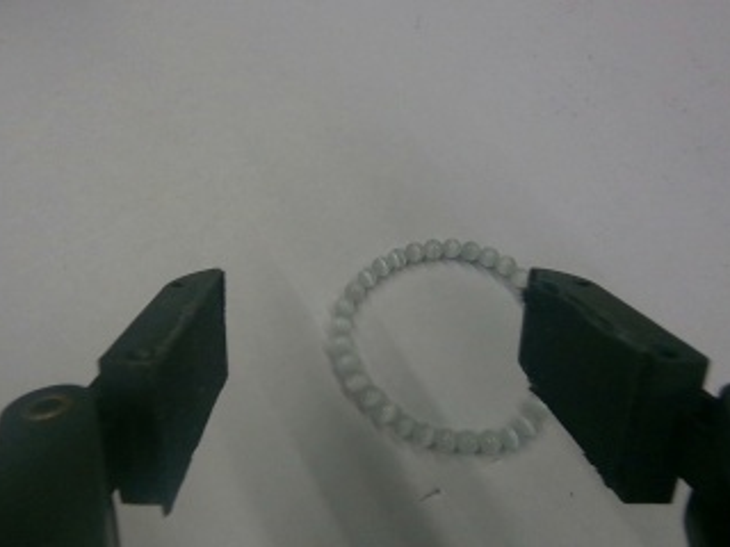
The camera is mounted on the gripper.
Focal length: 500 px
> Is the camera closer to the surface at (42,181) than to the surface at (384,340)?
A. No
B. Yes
A
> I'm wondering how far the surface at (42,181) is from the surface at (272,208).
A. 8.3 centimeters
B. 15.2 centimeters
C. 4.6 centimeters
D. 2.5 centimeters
A
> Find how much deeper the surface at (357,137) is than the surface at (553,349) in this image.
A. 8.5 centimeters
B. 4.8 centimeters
A
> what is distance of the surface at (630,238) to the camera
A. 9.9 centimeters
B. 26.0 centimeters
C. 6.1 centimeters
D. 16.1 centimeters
D
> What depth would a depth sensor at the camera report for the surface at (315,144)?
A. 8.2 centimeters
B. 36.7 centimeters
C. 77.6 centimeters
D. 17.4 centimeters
D
